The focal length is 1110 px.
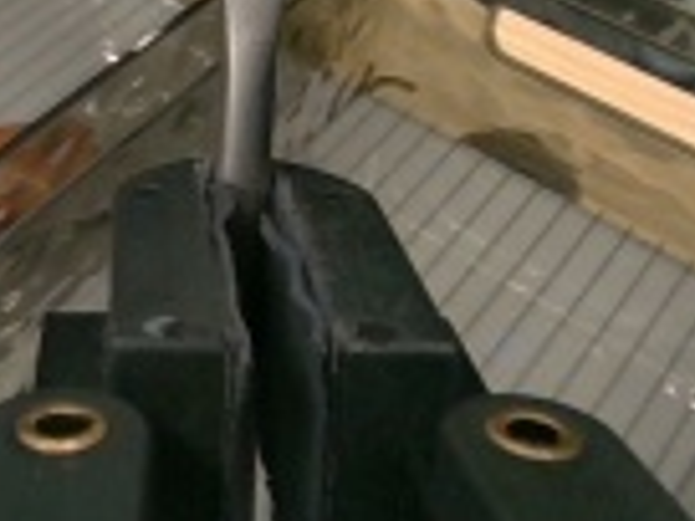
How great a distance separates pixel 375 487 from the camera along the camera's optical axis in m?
0.08

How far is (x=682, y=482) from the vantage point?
32.0 cm

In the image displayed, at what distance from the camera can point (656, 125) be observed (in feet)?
1.17

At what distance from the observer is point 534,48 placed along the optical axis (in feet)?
1.19

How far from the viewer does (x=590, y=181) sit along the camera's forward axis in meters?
0.38

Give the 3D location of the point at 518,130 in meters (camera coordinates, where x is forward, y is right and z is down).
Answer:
(0.381, 0.054, -0.043)

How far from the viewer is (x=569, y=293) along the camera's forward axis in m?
0.35

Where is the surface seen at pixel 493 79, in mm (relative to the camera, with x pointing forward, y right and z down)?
(377, 46, -60)

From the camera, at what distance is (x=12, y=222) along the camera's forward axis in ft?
0.92

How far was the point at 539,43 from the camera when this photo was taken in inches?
14.25

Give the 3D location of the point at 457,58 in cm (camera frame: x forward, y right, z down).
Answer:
(37.8, 3.5, -6.7)

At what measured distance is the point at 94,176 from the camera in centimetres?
30.3
